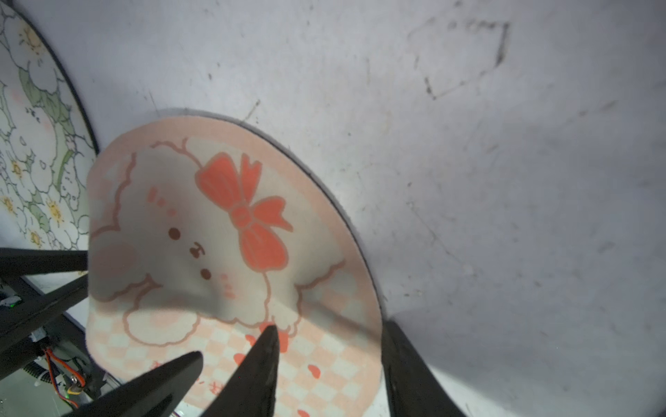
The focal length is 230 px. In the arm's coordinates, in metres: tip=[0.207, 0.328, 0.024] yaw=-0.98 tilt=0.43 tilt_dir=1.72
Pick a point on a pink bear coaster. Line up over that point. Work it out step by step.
Pink bear coaster: pixel (225, 252)
Spot straight below the gripper: (334, 330)
Offset right in the picture ~ -0.053 m
Offset up in the picture ~ 0.025 m
Picture right, in the arm's axes = (cos(yaw), sin(yaw)) = (cos(-0.98), sin(-0.98)) = (0.557, -0.830)
Picture up, in the arm's axes = (-sin(yaw), cos(yaw)) = (0.830, 0.557)
Move = offset right * picture right + offset up * picture up = -0.053 * (0.557, -0.830) + 0.025 * (0.830, 0.557) = (-0.009, 0.058) m
Goal = tip + move = (0.207, 0.328) + (-0.009, 0.058) = (0.198, 0.386) m
Distance to move = sqrt((-0.009)**2 + 0.058**2) = 0.059 m
Already lined up (within 0.02 m)? 0.059 >= 0.02, so no
